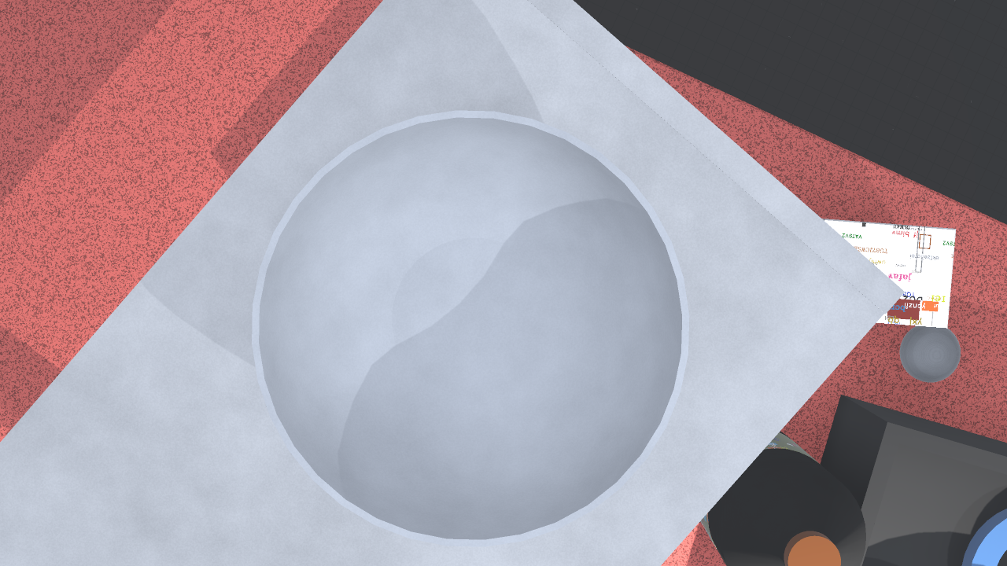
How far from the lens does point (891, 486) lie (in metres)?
1.36

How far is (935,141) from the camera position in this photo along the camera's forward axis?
2121 mm

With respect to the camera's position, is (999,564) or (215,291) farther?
(999,564)

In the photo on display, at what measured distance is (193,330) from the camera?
85.5 centimetres

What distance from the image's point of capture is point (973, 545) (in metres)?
1.35

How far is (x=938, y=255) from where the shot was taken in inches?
46.25

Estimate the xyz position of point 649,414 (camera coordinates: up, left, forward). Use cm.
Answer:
(-5.7, -6.3, 80.0)

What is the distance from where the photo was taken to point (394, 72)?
84.9 cm

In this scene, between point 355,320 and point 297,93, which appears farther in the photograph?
point 297,93

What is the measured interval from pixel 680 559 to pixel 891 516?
0.517 feet

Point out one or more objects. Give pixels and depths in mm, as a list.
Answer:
- ball (930, 353): 1315 mm

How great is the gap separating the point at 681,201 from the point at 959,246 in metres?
0.56

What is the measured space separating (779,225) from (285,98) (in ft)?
1.92

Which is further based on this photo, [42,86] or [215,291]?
[42,86]

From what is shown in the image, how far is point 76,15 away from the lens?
53.19 inches

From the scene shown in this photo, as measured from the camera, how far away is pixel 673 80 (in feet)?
4.43

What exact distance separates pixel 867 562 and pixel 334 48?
54.0 centimetres

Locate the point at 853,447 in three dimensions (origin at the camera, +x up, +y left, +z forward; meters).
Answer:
(-0.112, -0.238, 1.268)
